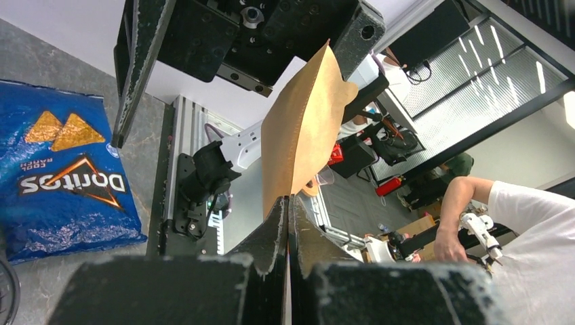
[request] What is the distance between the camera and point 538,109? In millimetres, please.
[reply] 3533 millimetres
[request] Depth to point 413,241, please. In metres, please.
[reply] 1.061 metres
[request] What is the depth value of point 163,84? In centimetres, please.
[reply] 74.4 centimetres
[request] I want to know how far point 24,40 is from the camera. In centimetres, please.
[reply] 54.4 centimetres
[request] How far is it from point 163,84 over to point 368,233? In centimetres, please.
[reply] 290.3 centimetres
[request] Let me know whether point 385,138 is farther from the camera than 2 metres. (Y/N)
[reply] Y
